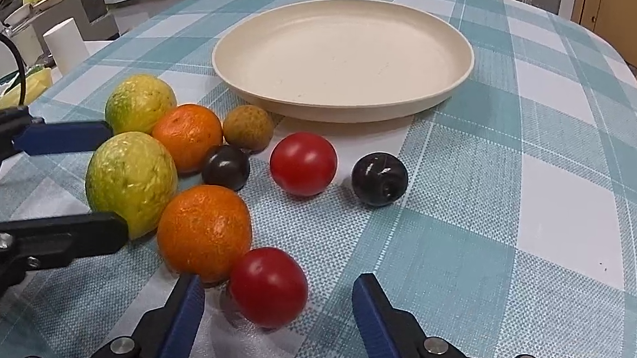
### Is the breadth of the red tomato smaller than 55 mm?
yes

### From the camera, how far is the red tomato?
~114 mm

### what depth is the checked worktop at
~144 mm

